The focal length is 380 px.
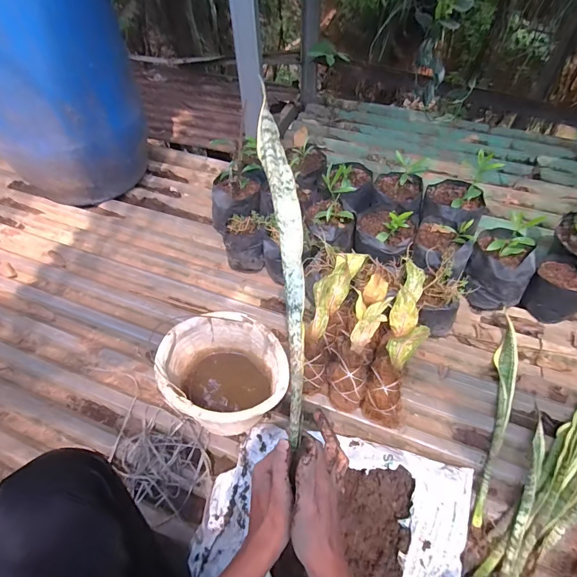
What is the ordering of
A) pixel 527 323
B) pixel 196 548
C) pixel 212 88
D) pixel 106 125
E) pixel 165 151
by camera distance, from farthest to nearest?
pixel 212 88 → pixel 165 151 → pixel 106 125 → pixel 527 323 → pixel 196 548

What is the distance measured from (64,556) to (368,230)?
890mm

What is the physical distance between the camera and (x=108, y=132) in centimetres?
117.5

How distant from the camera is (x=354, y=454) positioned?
2.365 feet

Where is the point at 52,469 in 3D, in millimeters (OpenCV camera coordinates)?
(-251, 192, 407)

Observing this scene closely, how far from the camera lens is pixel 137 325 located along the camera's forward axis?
1050 millimetres

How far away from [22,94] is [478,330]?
4.367 ft

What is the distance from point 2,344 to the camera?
0.977 m

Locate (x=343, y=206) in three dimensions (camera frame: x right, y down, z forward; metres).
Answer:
(0.152, -0.227, 1.061)

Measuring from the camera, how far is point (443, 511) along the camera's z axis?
65.1 cm

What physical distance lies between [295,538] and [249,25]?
3.908 feet

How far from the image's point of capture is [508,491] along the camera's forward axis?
0.730m

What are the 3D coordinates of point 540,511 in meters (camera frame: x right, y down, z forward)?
(0.449, 0.396, 0.680)

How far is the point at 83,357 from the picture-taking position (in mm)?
949

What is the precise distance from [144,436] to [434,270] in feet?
2.488

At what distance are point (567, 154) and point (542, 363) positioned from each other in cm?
93.4

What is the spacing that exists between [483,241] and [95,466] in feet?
3.098

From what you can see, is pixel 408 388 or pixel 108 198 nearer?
pixel 408 388

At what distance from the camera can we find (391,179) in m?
1.119

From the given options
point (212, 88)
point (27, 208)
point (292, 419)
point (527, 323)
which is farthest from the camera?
point (212, 88)

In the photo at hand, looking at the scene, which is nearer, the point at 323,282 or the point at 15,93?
the point at 323,282

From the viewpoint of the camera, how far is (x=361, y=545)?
0.663 meters

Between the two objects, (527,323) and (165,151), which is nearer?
(527,323)
